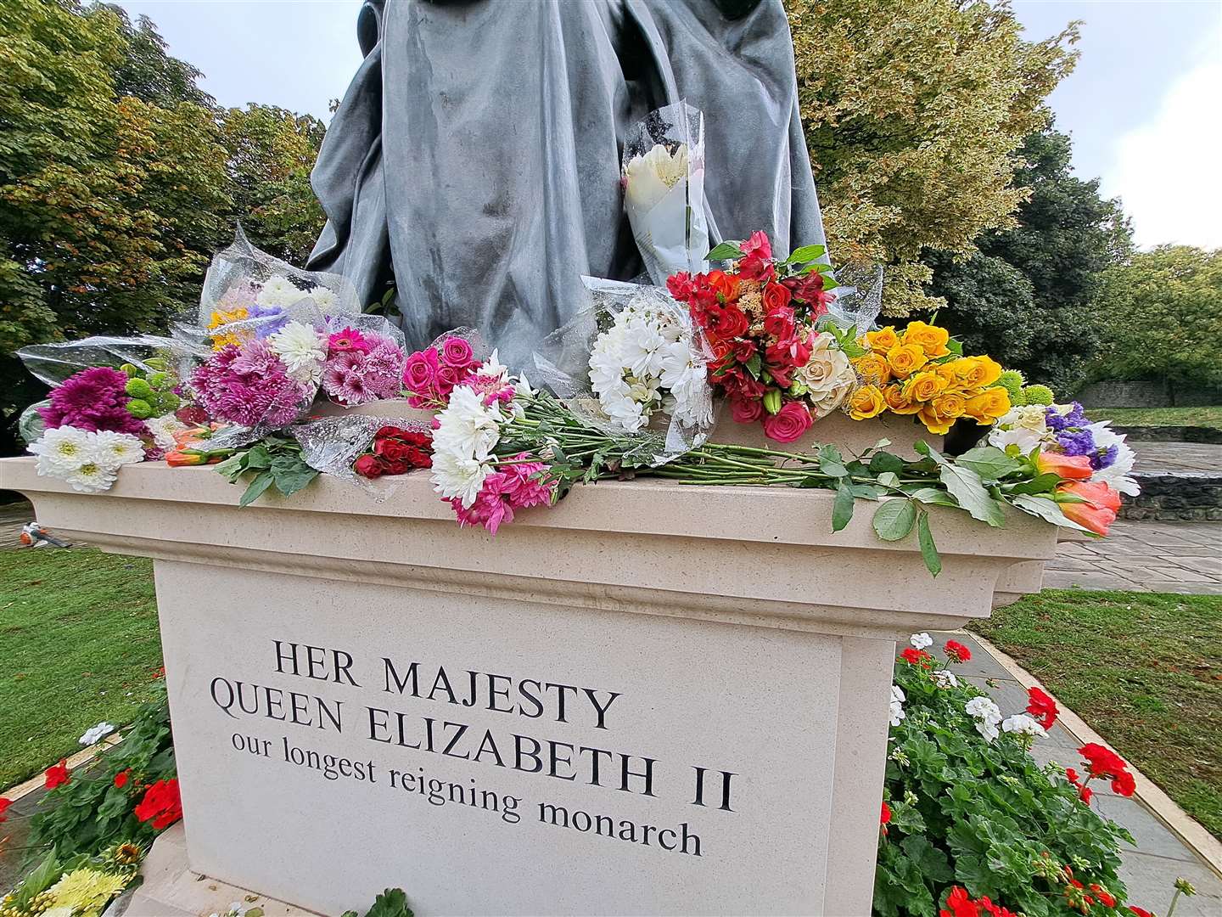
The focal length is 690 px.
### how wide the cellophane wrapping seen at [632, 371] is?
247 millimeters

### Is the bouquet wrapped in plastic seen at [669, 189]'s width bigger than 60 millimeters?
yes

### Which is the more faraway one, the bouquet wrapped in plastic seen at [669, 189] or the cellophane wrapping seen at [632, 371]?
the bouquet wrapped in plastic

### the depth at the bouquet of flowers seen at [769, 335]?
920 millimeters

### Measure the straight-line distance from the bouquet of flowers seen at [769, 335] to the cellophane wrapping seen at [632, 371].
188 millimeters

